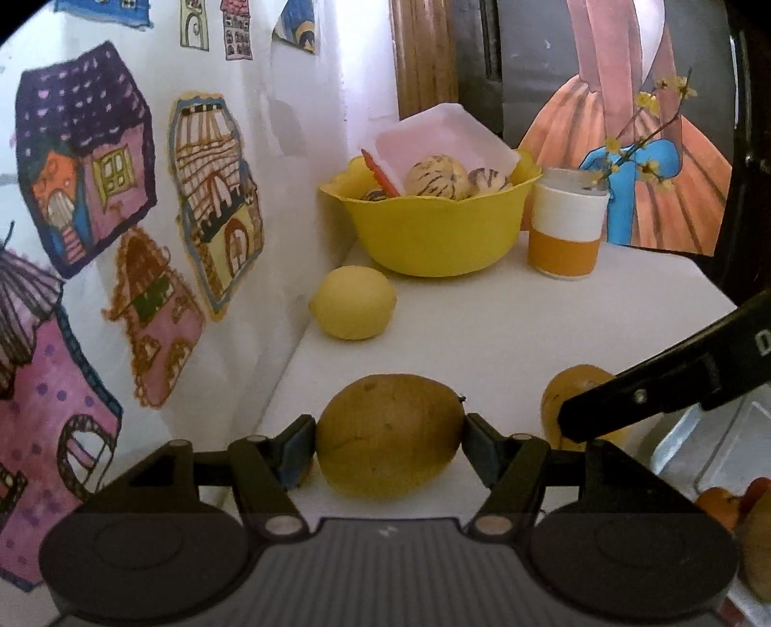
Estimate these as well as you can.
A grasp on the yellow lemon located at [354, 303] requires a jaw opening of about 5.6 cm.
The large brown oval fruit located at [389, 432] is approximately 6.0 cm in width.
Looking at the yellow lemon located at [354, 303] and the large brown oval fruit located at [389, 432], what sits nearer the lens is the large brown oval fruit.
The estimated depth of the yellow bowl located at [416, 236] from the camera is 28.3 cm.
